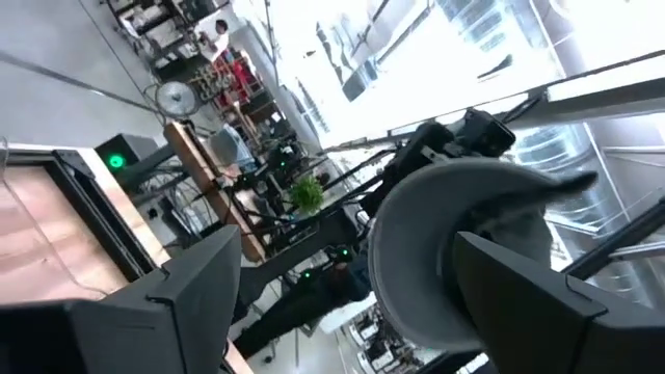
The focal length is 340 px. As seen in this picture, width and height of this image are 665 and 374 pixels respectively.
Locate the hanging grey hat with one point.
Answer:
(413, 245)

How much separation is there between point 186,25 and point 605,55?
477.7cm

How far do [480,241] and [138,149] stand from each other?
2.246 m

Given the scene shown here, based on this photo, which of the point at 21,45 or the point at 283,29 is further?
the point at 283,29

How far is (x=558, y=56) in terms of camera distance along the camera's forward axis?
2219mm

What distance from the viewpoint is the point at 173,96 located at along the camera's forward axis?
15.428 feet

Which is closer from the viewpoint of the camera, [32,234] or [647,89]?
[32,234]

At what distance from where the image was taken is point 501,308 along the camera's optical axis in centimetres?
8.2

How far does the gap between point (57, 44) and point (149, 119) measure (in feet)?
4.162

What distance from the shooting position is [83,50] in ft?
10.933

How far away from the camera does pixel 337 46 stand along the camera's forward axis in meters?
4.608

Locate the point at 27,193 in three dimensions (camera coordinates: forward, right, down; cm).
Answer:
(49.3, -45.5, 0.6)

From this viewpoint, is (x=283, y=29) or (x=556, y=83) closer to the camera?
(x=556, y=83)

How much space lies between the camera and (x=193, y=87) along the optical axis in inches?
191.31

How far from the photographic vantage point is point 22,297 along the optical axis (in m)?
0.395

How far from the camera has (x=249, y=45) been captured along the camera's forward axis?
4761mm

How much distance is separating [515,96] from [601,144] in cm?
94.7

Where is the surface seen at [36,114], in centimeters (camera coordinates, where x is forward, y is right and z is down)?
(218.0, -195.2, -49.1)
